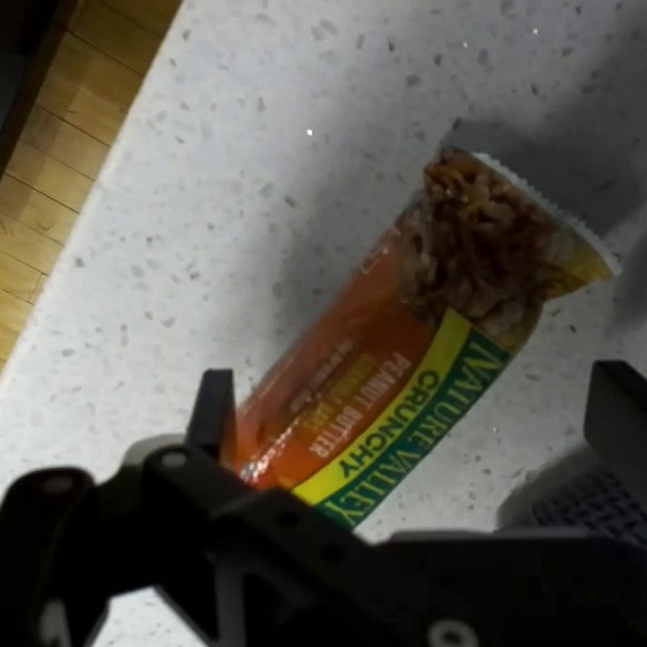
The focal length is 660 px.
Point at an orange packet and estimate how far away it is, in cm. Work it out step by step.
Location: (352, 407)
Opposite edges: (339, 294), (476, 400)
Size in pixels = sqrt((476 - 339)^2 + (400 - 294)^2) = 173 px
Physical size ≈ 4.0 cm
Depth = focal length * physical size / size in pixels = 660 * 4.0 / 173 = 15.3 cm
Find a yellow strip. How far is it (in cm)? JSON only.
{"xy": [440, 356], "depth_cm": 14.7}
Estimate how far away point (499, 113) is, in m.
0.161
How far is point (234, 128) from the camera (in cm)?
16.5
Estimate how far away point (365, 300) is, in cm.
15.3
